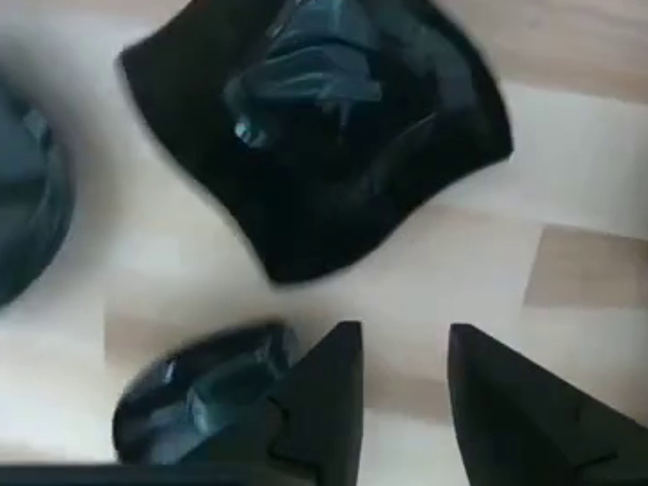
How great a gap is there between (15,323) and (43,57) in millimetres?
106

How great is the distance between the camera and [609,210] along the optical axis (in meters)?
0.18

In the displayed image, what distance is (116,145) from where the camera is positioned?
20.9 centimetres

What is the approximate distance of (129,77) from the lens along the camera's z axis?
0.17 metres

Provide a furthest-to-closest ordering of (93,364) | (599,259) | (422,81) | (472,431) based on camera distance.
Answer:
(93,364) → (599,259) → (422,81) → (472,431)

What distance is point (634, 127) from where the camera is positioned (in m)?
0.17

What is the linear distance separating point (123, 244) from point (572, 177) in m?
0.16

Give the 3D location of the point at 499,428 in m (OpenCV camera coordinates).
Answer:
(0.024, 0.025, 0.078)

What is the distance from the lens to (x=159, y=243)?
0.22m

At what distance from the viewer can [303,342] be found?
21.7cm

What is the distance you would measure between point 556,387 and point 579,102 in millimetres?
126

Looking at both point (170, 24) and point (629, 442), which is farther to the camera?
point (170, 24)

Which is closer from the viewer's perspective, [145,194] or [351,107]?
[351,107]

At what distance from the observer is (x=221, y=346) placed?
20.9cm

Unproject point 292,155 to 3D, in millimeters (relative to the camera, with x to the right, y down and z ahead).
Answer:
(-9, -24, 164)

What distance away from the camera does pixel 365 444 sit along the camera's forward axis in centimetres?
22.4

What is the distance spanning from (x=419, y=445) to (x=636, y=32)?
15.9 cm

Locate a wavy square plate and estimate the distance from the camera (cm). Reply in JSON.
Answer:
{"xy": [323, 93], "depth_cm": 15.7}
